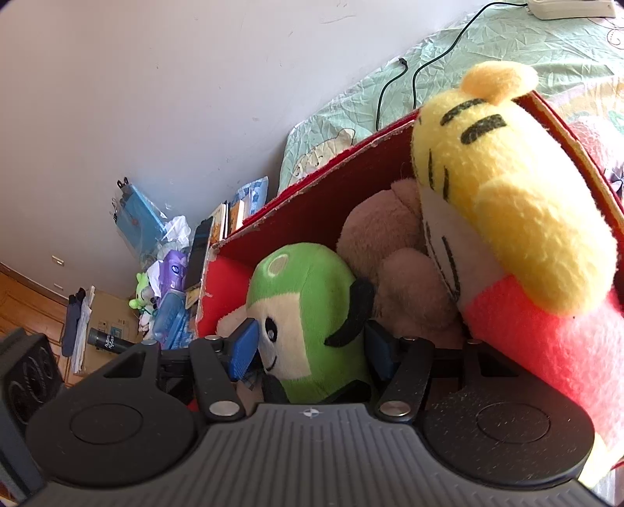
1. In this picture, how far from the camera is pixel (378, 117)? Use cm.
39.9
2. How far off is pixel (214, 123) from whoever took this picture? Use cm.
58.9
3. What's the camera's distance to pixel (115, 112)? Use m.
0.523
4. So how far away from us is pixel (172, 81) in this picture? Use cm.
48.5
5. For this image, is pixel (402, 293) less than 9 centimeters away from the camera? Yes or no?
no
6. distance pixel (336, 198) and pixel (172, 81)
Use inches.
20.9
